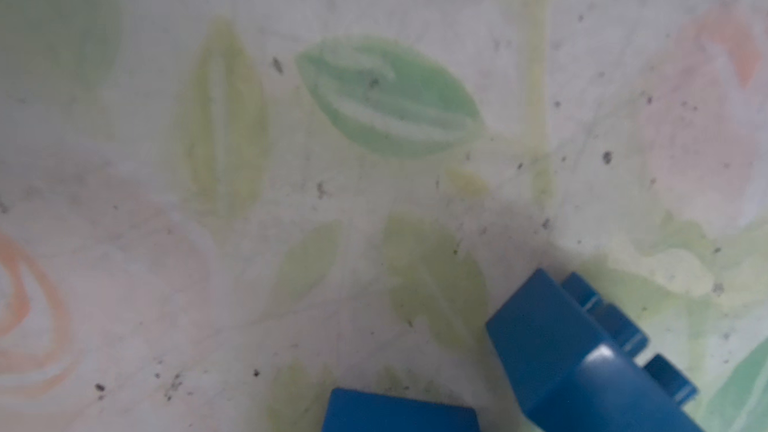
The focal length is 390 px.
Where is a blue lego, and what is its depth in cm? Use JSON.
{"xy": [567, 342], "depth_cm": 6.8}
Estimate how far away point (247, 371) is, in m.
0.096
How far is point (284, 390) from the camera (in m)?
0.099
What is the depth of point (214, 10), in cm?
7.2
